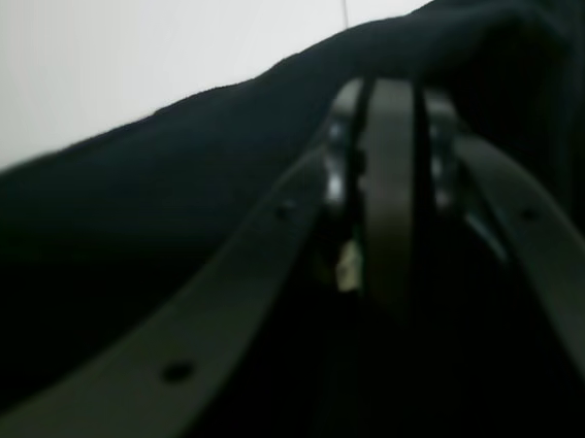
the spot at pixel (532,235) distance from lens ... 8 cm
distance from camera to the spot at pixel (60,20) ... 32 cm
more distant of the spot at pixel (138,38) / the spot at pixel (267,301) ... the spot at pixel (138,38)
measured depth of the spot at pixel (54,81) ... 32 cm
farther item, the spot at pixel (139,69) vs the spot at pixel (240,271) ... the spot at pixel (139,69)
